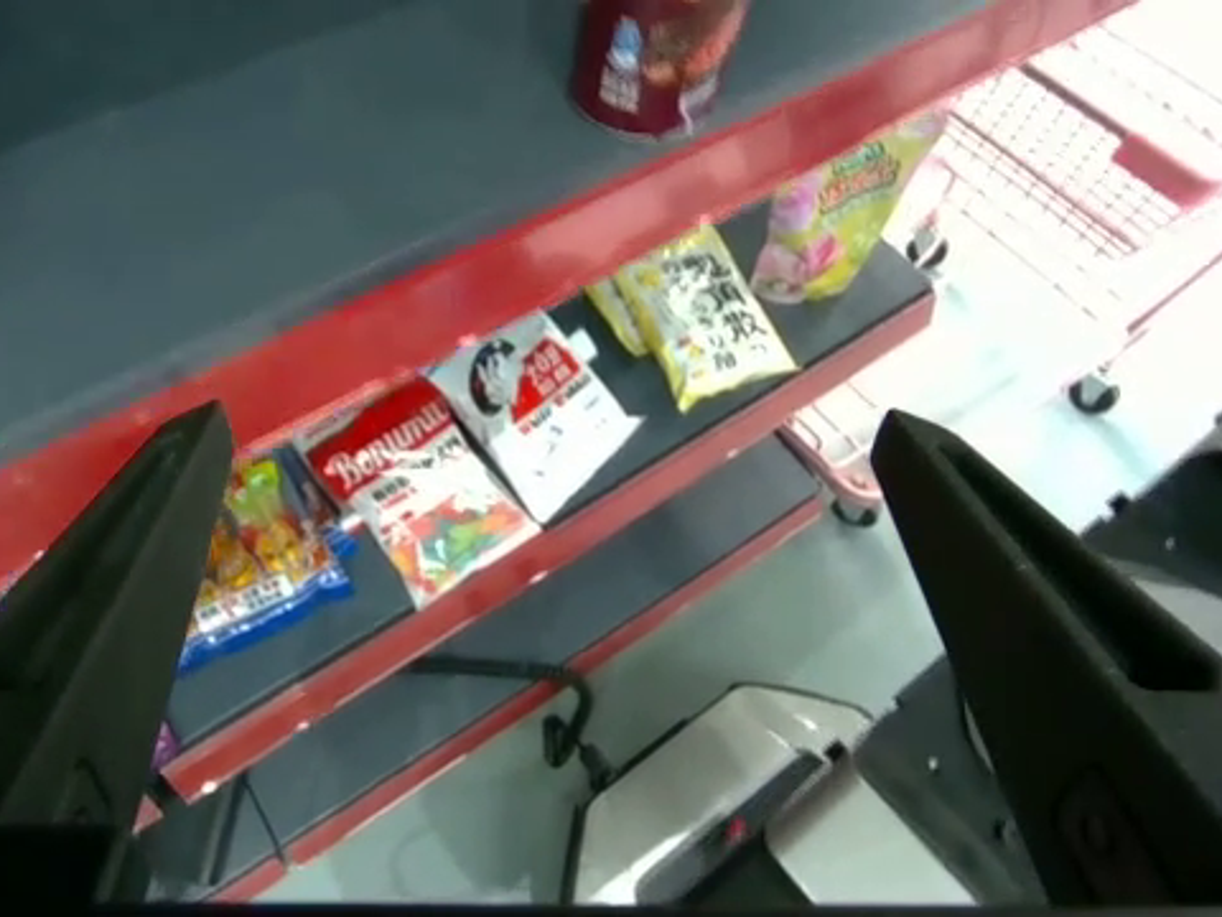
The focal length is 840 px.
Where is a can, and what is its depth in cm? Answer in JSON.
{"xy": [653, 42], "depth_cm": 32.1}
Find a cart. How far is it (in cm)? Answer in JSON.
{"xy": [1111, 169], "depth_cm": 71.1}
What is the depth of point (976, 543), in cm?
9.9
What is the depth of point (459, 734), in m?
1.045
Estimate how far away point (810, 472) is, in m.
1.228
